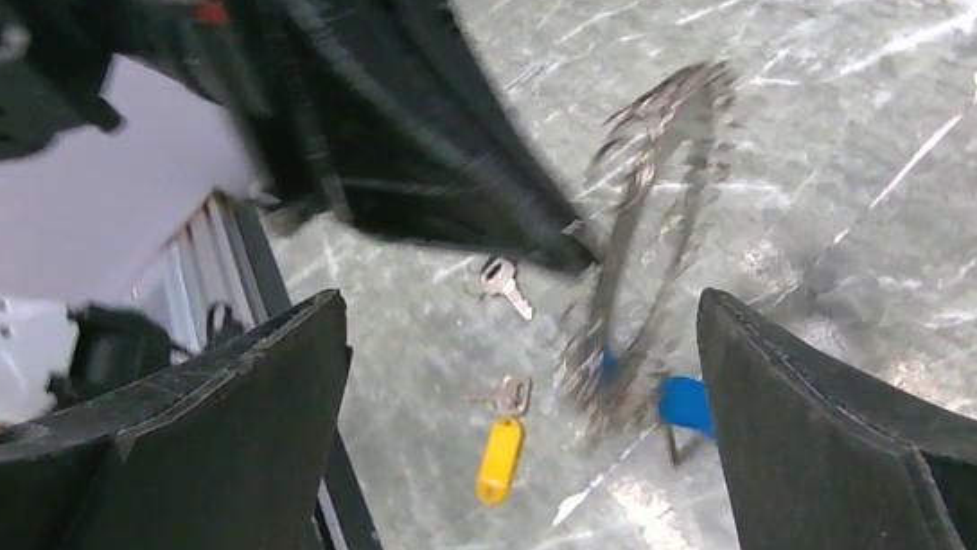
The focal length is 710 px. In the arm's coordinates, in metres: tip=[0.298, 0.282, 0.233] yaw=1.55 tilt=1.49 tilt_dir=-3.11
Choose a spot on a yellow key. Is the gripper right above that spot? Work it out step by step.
Yellow key: at (505, 441)
Where the gripper would land: (821, 502)
Offset right in the image ≈ -0.165 m
Offset up in the image ≈ 0.052 m
Image right, in the arm's axes = (cos(yaw), sin(yaw)) = (cos(1.55), sin(1.55)) = (0.021, 1.000)
Image up, in the arm's axes = (-sin(yaw), cos(yaw)) = (-1.000, 0.021)
Move = offset right · image right + offset up · image up = -0.165 · (0.021, 1.000) + 0.052 · (-1.000, 0.021) = (-0.055, -0.164) m
Target = tip + move = (0.298, 0.282) + (-0.055, -0.164) = (0.243, 0.118) m
Distance to move = √((-0.055)² + (-0.164)²) = 0.173 m
Lined up (within 0.02 m)? 0.173 ≥ 0.02, so no
